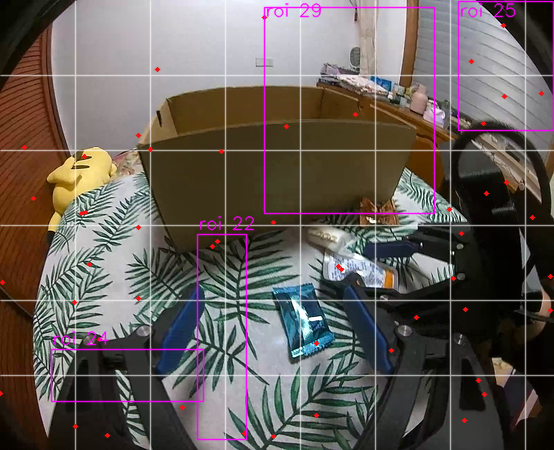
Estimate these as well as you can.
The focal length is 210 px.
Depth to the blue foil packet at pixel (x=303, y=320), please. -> About 0.151 m.
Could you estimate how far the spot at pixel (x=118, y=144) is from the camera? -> Looks like 1.433 m.
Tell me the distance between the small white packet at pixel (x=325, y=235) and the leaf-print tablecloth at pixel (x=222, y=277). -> I'd say 0.110 m.
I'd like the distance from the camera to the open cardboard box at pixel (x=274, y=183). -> 0.188 m or so.
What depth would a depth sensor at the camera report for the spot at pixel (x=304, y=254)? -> It's 0.215 m away.
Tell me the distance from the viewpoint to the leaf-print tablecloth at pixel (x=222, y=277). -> The depth is 0.190 m.
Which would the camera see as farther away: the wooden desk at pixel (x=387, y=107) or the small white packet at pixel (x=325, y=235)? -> It's the wooden desk.
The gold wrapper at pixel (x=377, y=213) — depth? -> Maybe 0.239 m.
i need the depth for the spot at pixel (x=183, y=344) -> About 0.079 m from the camera.
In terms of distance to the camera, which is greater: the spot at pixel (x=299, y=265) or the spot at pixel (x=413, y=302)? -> That's the spot at pixel (x=299, y=265).
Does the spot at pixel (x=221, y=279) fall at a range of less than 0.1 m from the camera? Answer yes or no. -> No
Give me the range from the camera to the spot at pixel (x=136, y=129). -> It's about 1.439 m away.
